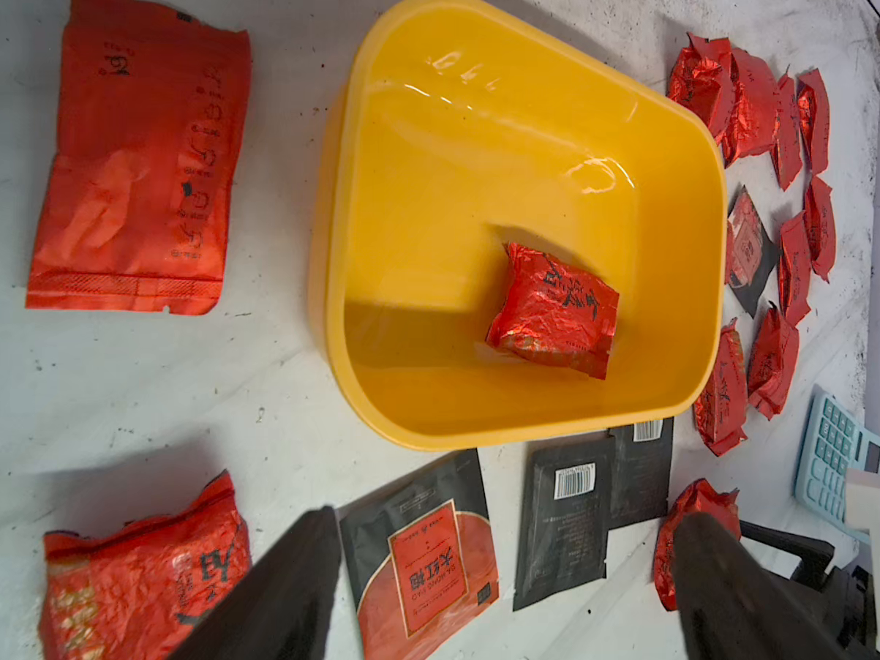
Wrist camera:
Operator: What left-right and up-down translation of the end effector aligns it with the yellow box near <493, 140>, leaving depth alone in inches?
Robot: 0.4 in left, 0.8 in up
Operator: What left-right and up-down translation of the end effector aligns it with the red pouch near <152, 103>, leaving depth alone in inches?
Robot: 4.9 in left, 2.2 in up
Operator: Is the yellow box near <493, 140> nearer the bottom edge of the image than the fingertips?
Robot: no
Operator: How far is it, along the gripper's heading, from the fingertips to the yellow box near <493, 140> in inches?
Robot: approx. 8.3 in
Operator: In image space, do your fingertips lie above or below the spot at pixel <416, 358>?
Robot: below
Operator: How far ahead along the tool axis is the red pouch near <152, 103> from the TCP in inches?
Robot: approx. 4.4 in
